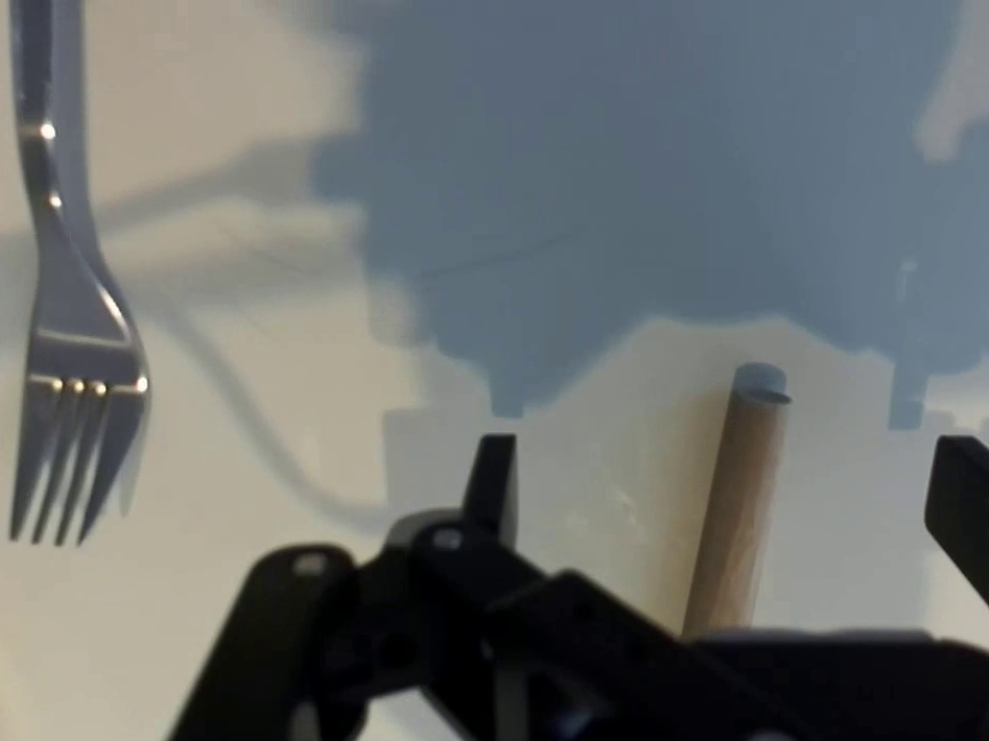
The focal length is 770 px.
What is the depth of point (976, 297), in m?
0.172
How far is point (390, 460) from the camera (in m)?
0.185
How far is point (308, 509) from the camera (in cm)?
18.9
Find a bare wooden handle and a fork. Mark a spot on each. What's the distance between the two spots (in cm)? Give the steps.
Bare wooden handle: at (738, 491), depth: about 17.9 cm
Fork: at (81, 355), depth: about 17.6 cm
Difference in the image plane: about 15.4 cm
Depth difference = 17.9 - 17.6 = 0.3 cm
Straight-line distance = sqrt(difference in the image plane^2 + depth difference^2) = sqrt(15.4^2 + 0.3^2) = 15.4 cm
